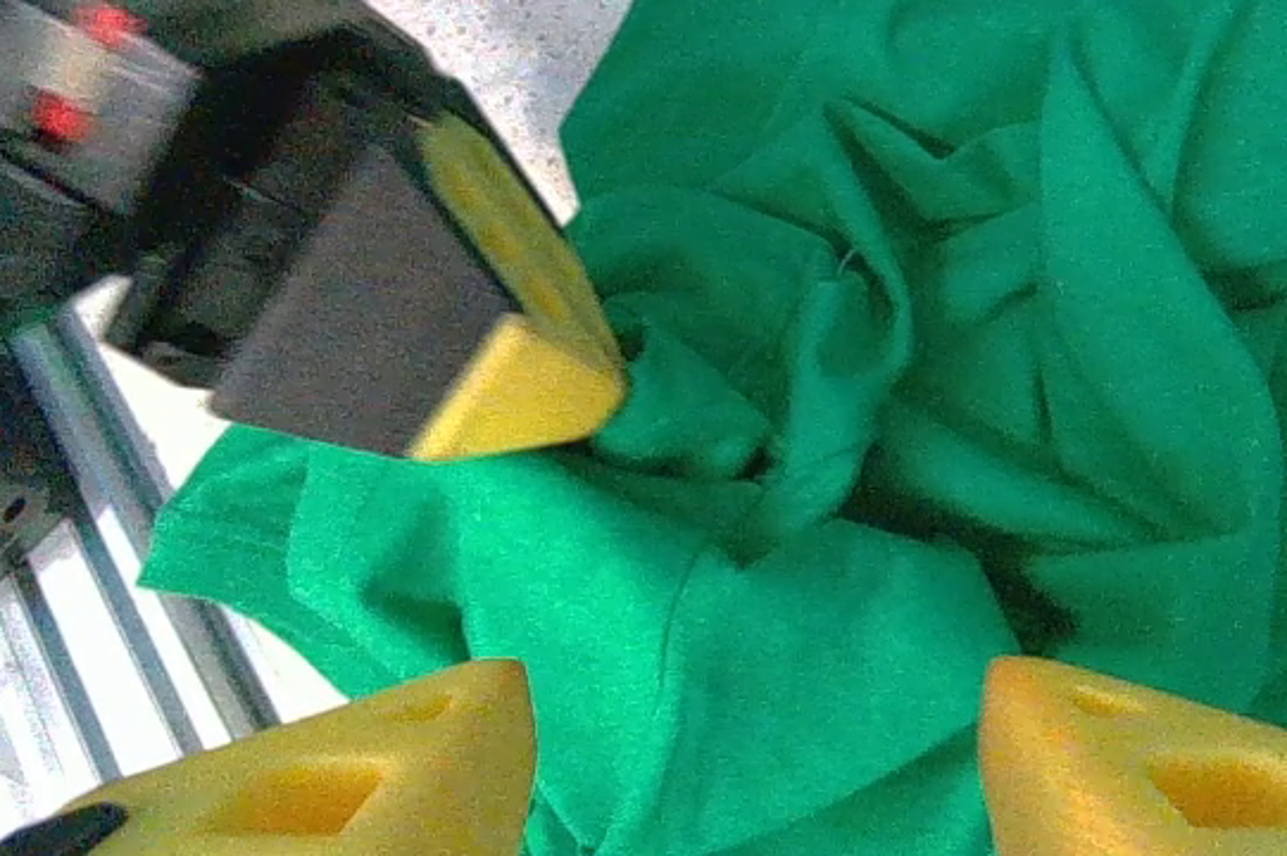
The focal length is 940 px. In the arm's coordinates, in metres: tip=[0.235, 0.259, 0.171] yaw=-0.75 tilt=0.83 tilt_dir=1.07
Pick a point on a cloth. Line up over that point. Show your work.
Cloth: at (1019, 127)
Where the gripper would land: (887, 694)
Offset right in the image ≈ 0.039 m
Offset up in the image ≈ 0.139 m
Image right, in the arm's axes = (cos(yaw), sin(yaw)) = (cos(-0.75), sin(-0.75)) = (0.732, -0.682)
Image up, in the arm's axes = (-sin(yaw), cos(yaw)) = (0.682, 0.732)
Move = offset right × image right + offset up × image up = 0.039 × (0.732, -0.682) + 0.139 × (0.682, 0.732) = (0.123, 0.075) m
New position = tip + move = (0.235, 0.259) + (0.123, 0.075) = (0.358, 0.334) m
Distance to move = √(0.123² + 0.075²) = 0.144 m
Lined up already (within 0.02 m)? 0.144 ≥ 0.02, so no
